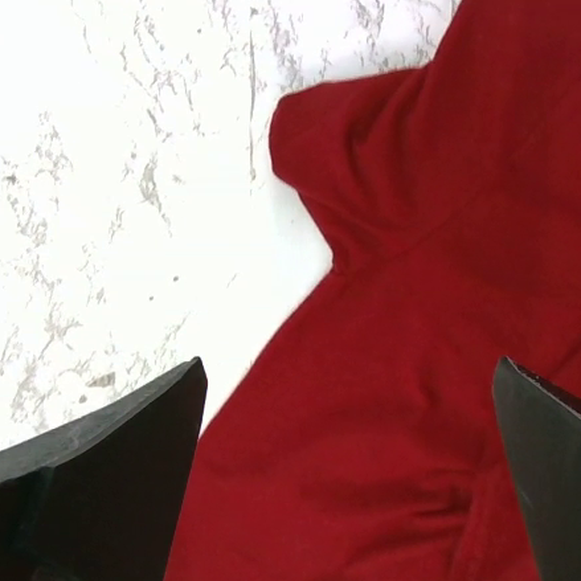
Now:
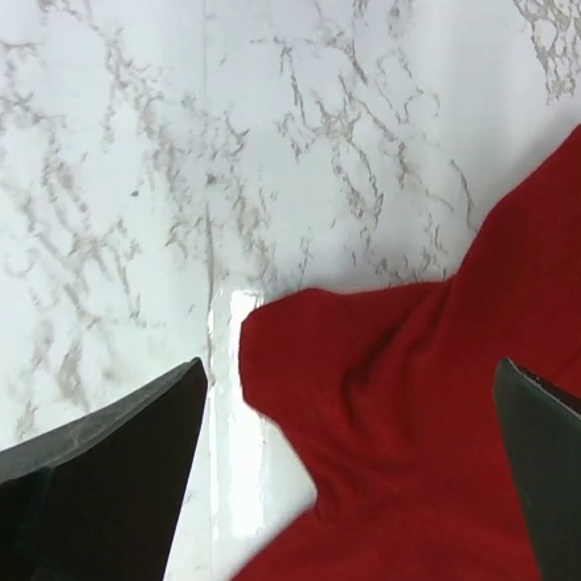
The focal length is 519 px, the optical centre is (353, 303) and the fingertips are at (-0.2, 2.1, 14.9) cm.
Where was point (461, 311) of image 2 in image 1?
[439, 84]
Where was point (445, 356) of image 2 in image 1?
[430, 126]
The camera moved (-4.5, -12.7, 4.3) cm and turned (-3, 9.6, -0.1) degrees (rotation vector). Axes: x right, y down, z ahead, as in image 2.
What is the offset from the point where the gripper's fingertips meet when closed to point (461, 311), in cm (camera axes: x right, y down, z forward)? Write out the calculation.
Same point in image 1: (439, 84)
Lens distortion: small
With the camera's turn undone = (439, 84) rotated by (3, -9.6, 0.1) degrees = (353, 55)
Shift in y = 55 − 311 = -256 px
Pixels from centre = 55 − 303 = -248 px
Depth = (focal length × move down − pixels from centre × move ahead) / shift = (519 × (-12.7) − (-248) × 4.3) / (-256) = (-6591.3 − (-1066.4)) / (-256) = -5524.9 / (-256) = 21.6 cm
Right of the camera = (x − centre x) × depth / focal length = (461 − 353) × 21.6 / 519 = 4.5 cm
Down from the camera = (y − centre y) × depth / focal length = (311 − 303) × 21.6 / 519 = 0.3 cm
Offset = (right, down, depth) − fingertips = (4.5, 0.3, 21.6) − (-0.2, 2.1, 14.9) = (4.7, -1.8, 6.7) cm
Between the fingers? no
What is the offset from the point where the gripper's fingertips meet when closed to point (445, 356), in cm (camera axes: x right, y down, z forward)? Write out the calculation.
Same point in image 1: (430, 126)
Lens distortion: small
With the camera's turn undone = (430, 126) rotated by (3, -9.6, 0.1) degrees = (343, 97)
Shift in y = 97 − 356 = -259 px
Pixels from centre = 97 − 303 = -206 px
Depth = (focal length × move down − pixels from centre × move ahead) / shift = (519 × (-12.7) − (-206) × 4.3) / (-259) = (-6591.3 − (-885.8)) / (-259) = -5705.5 / (-259) = 22.0 cm
Right of the camera = (x − centre x) × depth / focal length = (445 − 353) × 22.0 / 519 = 3.9 cm
Down from the camera = (y − centre y) × depth / focal length = (356 − 303) × 22.0 / 519 = 2.2 cm
Offset = (right, down, depth) − fingertips = (3.9, 2.2, 22.0) − (-0.2, 2.1, 14.9) = (4.1, 0.1, 7.1) cm
Between the fingers? no
